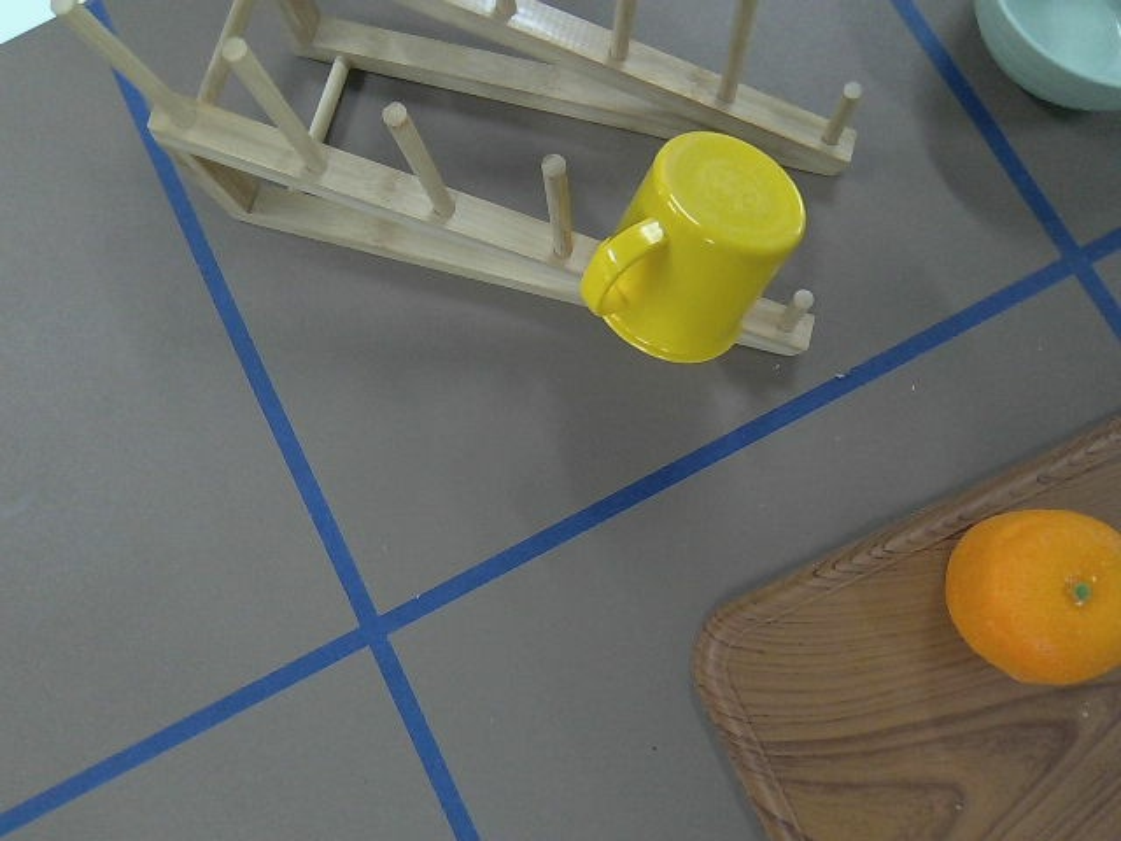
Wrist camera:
Which way, right or left, is the wrong direction to pan the camera to centre the tray seen at column 866, row 727?
(A) left (B) right
A

Reading the photo left to right like a line of English text, do you come to the tray seen at column 866, row 727 before or after the photo's centre?
(A) before (B) after
B

